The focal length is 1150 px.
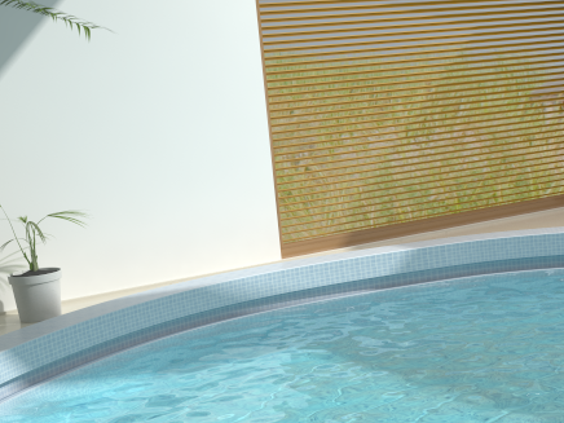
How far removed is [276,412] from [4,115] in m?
3.89

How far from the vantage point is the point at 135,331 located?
9.00 metres

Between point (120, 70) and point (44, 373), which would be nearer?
point (44, 373)

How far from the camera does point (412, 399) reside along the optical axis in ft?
22.2

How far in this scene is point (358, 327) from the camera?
8.79 metres

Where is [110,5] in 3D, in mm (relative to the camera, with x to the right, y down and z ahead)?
(-1411, -1691, 9738)

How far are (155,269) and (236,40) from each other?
2.15 meters

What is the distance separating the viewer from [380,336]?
8.42 meters

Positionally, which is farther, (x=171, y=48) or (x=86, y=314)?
(x=171, y=48)

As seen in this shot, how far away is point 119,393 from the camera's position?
24.8 feet

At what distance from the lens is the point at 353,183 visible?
714 inches

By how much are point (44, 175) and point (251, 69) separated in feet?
6.96

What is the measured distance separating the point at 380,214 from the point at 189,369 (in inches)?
409

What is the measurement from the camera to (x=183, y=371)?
7.98m

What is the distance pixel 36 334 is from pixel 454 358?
9.57 ft

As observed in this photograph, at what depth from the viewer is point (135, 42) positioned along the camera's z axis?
9.86 metres

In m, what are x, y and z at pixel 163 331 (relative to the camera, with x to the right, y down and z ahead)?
(-0.95, 0.97, 9.22)

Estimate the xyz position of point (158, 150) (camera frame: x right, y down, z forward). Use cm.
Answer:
(-106, -52, 1002)

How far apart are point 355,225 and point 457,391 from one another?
11.5 meters

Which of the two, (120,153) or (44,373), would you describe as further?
(120,153)

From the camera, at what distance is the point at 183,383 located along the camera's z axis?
25.1ft
